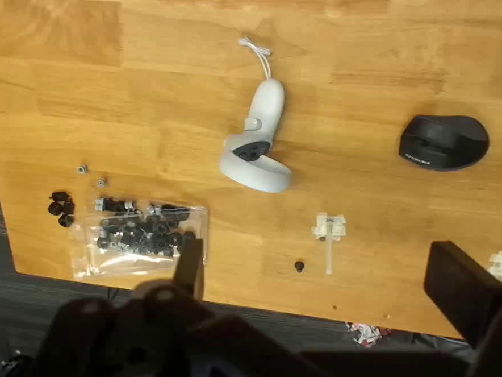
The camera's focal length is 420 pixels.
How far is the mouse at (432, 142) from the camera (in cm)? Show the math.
Real span ≈ 10.1 cm
Endpoints: (400, 142), (488, 144)
Span in the image = √((488 − 400)² + (144 − 142)²) = 88 px
Distance = focal length × real span / span in the image = 420 × 10.1 / 88 = 48.2 cm
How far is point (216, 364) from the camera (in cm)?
8.8
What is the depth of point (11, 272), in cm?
182.5
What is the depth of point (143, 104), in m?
0.57
